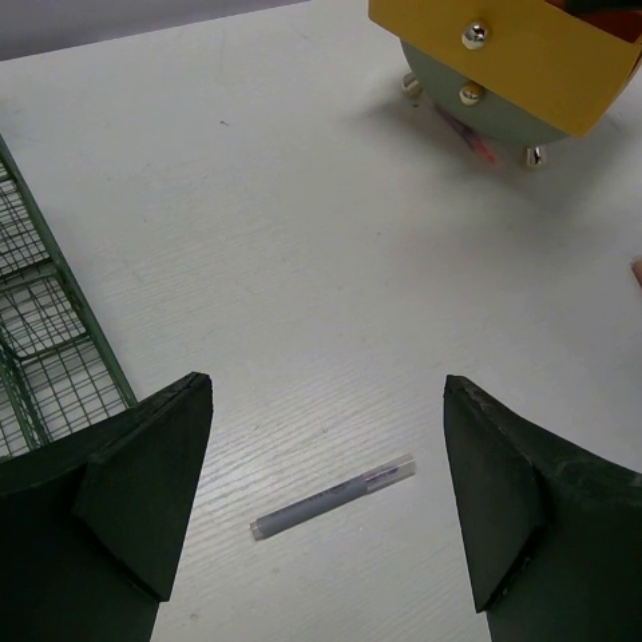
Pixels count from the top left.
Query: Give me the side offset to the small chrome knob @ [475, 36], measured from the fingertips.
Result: right: 0.104 meters
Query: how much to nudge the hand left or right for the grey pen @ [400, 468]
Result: right: 0.044 meters
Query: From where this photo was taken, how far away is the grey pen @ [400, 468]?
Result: ~0.365 meters
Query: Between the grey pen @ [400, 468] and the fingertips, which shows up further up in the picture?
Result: the fingertips
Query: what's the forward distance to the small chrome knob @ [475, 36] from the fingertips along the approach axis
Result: ~0.347 meters
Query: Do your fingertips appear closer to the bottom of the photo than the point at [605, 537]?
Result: no
